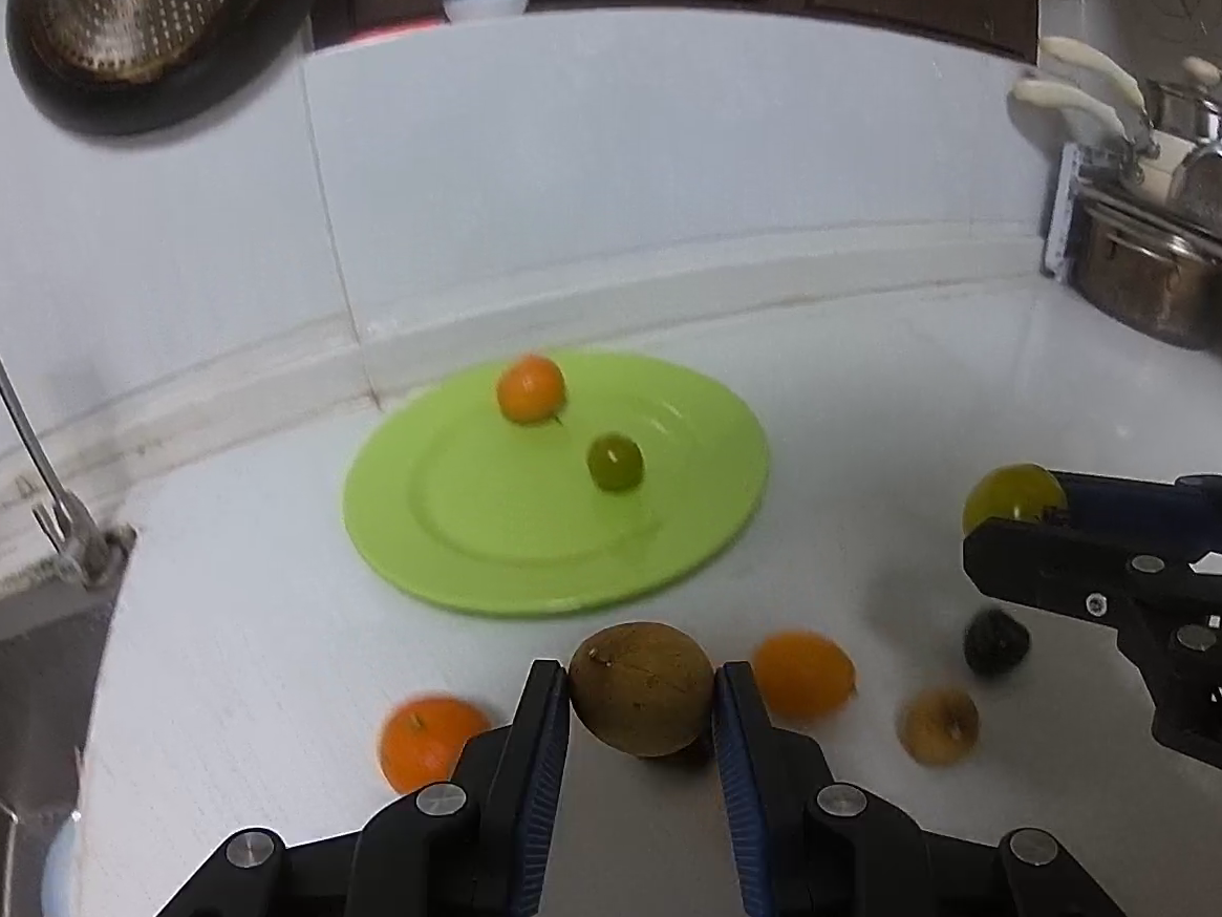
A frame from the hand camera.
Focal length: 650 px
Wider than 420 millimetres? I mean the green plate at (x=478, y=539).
nope
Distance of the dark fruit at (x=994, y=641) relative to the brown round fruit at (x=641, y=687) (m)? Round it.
0.17 metres
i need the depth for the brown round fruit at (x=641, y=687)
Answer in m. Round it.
0.11 metres
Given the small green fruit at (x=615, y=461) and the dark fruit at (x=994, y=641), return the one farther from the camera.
the small green fruit
